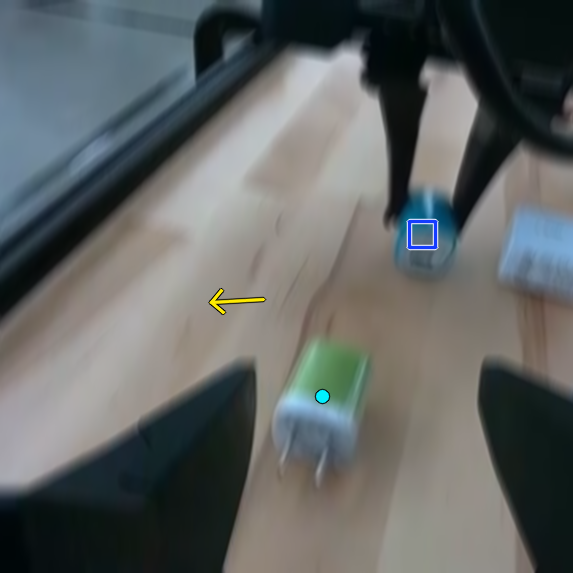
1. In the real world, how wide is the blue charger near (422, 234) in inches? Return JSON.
{"answer_in": 1.2}
